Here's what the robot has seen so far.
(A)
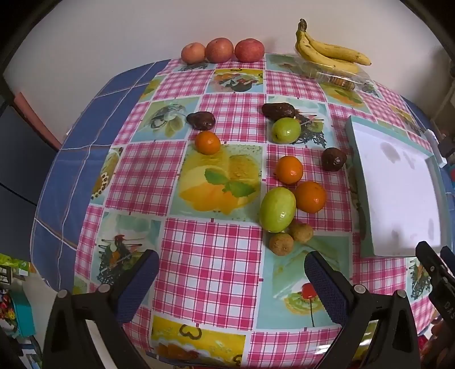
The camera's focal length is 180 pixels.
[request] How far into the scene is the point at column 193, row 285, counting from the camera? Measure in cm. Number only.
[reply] 17.9
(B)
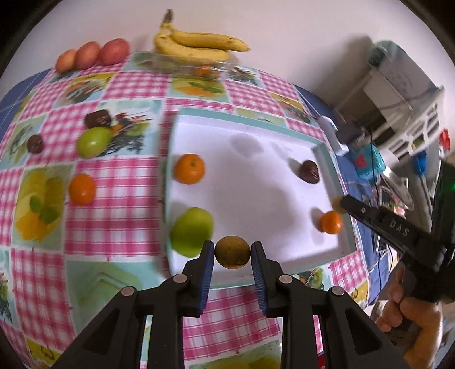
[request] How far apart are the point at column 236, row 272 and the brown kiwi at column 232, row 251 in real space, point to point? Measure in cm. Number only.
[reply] 8.7
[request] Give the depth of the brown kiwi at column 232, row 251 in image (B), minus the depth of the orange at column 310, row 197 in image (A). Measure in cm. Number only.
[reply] -6.4
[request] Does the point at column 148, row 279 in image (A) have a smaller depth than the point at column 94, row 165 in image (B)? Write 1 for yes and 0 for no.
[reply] 1
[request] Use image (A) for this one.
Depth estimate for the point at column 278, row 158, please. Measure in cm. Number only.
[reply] 23.4
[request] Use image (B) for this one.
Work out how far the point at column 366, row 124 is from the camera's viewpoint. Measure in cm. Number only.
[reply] 29.5
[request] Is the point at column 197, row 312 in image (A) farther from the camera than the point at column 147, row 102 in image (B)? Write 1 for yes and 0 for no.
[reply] 0
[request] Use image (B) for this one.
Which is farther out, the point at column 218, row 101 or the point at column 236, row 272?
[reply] point at column 218, row 101
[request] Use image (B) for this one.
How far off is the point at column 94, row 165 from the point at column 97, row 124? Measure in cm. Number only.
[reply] 5.6
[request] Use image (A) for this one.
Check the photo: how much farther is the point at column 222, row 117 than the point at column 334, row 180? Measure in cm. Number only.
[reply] 5.6
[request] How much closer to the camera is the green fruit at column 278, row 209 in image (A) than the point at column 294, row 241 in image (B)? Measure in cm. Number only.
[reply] 5.8
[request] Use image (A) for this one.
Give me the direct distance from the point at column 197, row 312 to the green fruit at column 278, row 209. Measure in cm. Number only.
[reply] 14.5
